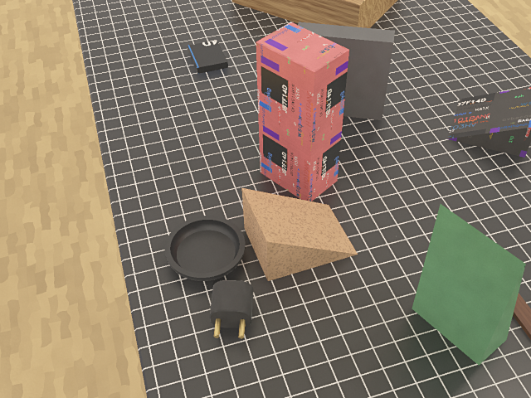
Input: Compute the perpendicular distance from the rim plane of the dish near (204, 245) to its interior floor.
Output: 1.0 cm
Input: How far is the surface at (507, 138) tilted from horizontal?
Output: 90 deg
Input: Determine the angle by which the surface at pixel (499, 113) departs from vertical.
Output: 63 deg
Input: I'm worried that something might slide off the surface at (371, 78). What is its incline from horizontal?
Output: 90 deg
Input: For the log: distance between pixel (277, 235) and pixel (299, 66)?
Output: 13.5 cm
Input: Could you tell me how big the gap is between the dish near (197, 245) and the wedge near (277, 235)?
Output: 0.6 cm
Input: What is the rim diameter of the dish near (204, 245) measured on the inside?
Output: 6.0 cm
